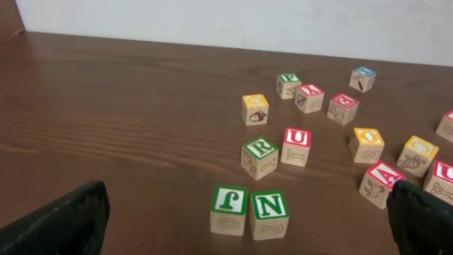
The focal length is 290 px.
Question: Do you know how far the fingertips are from the red-faced cube at (x=446, y=178)?
Answer: The gap is 11.2 inches.

